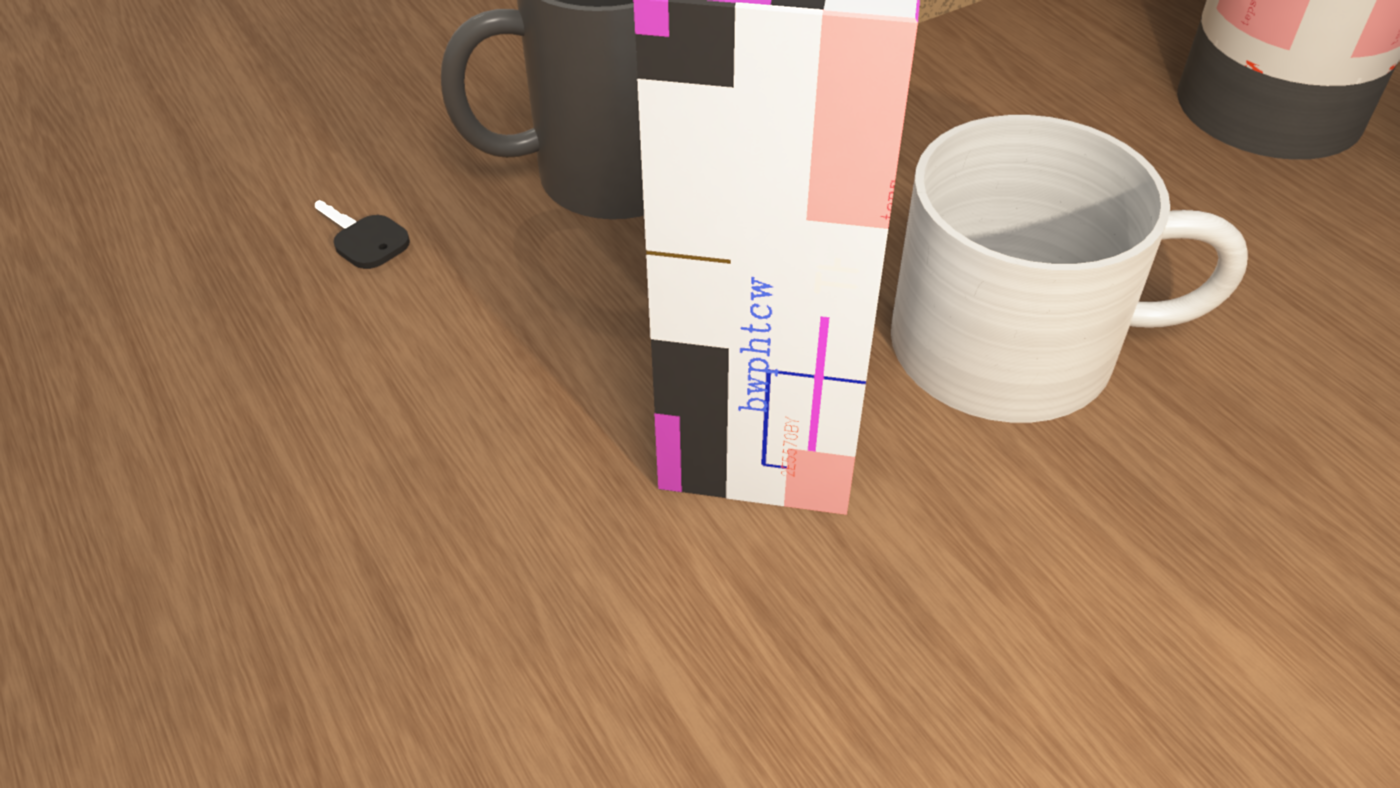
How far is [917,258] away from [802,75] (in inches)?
5.88

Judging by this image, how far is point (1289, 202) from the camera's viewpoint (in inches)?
20.97

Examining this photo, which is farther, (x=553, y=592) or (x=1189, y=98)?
(x=1189, y=98)

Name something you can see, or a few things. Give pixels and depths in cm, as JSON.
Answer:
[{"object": "mug", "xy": [1024, 311], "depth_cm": 40.4}]

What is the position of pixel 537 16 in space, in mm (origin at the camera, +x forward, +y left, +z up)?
(465, 64, 148)

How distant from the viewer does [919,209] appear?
41.6cm

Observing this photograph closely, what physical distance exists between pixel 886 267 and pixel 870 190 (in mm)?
196

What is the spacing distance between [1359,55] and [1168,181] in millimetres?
92

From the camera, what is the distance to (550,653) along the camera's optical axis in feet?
1.246

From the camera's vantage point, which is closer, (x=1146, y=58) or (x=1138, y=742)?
(x=1138, y=742)

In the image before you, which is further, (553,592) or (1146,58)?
(1146,58)

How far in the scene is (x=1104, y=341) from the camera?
0.423m

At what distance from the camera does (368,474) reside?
430 millimetres

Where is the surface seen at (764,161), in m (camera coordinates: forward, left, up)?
(0.311, -0.017, 0.061)

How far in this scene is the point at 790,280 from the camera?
0.340 m

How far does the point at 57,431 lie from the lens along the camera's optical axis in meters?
0.445

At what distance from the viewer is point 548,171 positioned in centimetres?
52.5

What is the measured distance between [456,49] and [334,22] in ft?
0.658
